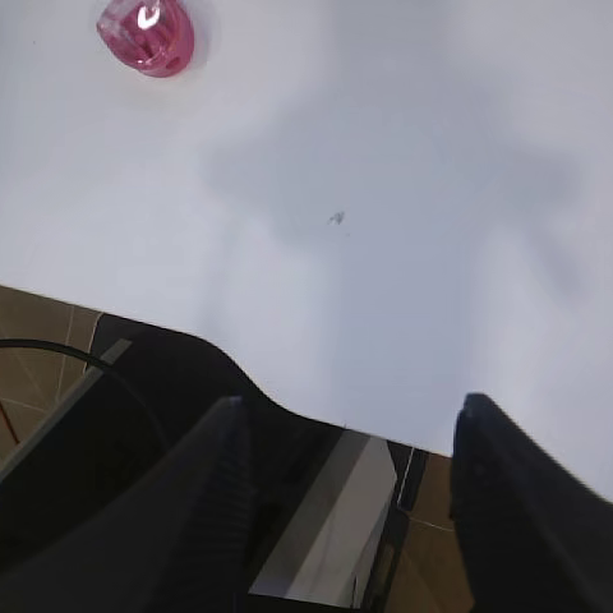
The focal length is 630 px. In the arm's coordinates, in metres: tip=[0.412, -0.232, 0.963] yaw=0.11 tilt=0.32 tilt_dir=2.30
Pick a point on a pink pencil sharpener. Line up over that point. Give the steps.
Pink pencil sharpener: pixel (147, 32)
Going straight down, the gripper lands at: (411, 275)
Offset right in the picture ≈ -0.118 m
Offset up in the picture ≈ 0.109 m
Picture right, in the arm's axes = (cos(yaw), sin(yaw)) = (cos(0.11), sin(0.11)) = (0.994, 0.110)
Picture up, in the arm's axes = (-sin(yaw), cos(yaw)) = (-0.110, 0.994)
Move = offset right × picture right + offset up × picture up = -0.118 × (0.994, 0.110) + 0.109 × (-0.110, 0.994) = (-0.129, 0.095) m
Goal = tip + move = (0.412, -0.232) + (-0.129, 0.095) = (0.283, -0.137) m
Distance to move = √((-0.129)² + 0.095²) = 0.160 m
Lined up to begin with (within 0.02 m)? 0.160 ≥ 0.02, so no
